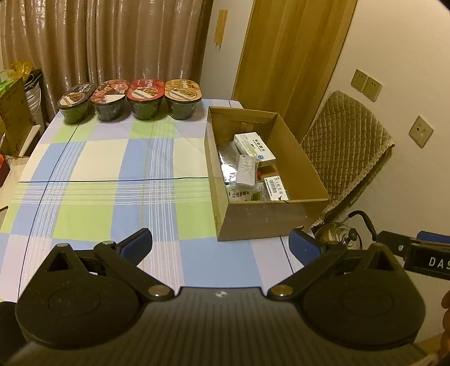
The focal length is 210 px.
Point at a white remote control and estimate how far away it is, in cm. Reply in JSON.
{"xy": [246, 169], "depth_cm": 46.0}
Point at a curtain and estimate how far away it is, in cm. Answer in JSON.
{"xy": [98, 42], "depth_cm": 109.1}
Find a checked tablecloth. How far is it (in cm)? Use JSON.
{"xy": [112, 169], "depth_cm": 50.7}
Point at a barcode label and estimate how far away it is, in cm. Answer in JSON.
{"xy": [274, 187], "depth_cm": 47.2}
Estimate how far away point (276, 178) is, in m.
0.490
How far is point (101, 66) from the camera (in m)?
1.238
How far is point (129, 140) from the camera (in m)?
0.596
